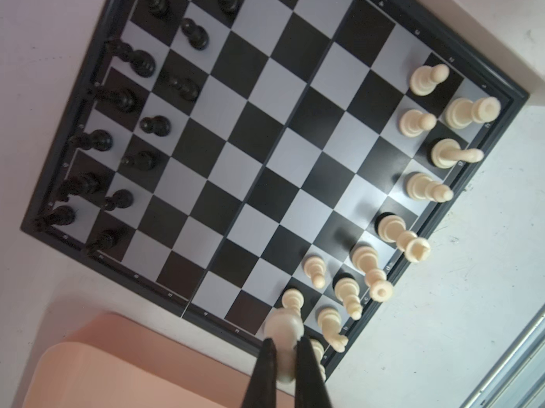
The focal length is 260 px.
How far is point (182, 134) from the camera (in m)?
0.170
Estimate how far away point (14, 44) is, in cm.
17.7
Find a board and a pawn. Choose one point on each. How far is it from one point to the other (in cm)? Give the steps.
Board: at (284, 158), depth ≈ 17.4 cm
Pawn: at (422, 188), depth ≈ 16.9 cm
Offset across the image ≈ 9.1 cm
Depth offset = 17.4 - 16.9 = 0.5 cm
Straight-line distance = √(offset across the image² + depth offset²) = √(9.1² + 0.5²) = 9.1 cm
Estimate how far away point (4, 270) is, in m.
0.211
